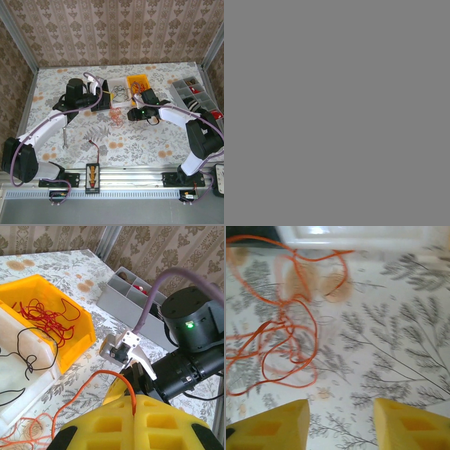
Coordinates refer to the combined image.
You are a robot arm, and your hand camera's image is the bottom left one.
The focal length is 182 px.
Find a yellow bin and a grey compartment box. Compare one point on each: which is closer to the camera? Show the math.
Yellow bin: pixel (80, 335), depth ≈ 40.4 cm
Grey compartment box: pixel (119, 300), depth ≈ 50.1 cm
Compare the depths: 40.4 < 50.1
Closer to the camera: yellow bin
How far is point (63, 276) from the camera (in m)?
0.54
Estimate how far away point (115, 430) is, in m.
0.07
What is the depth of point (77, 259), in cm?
63.8
